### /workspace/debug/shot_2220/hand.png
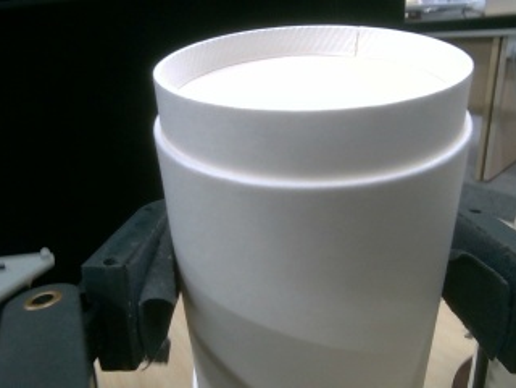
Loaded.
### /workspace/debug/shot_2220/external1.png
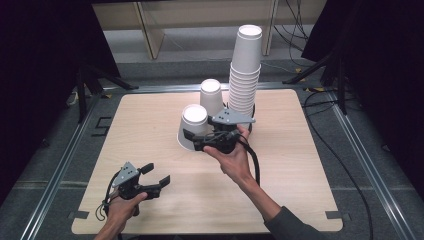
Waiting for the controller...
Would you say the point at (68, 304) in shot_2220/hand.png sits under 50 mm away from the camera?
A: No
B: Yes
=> A
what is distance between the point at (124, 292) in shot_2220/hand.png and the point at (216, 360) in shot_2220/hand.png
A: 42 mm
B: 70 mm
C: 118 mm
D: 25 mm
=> D
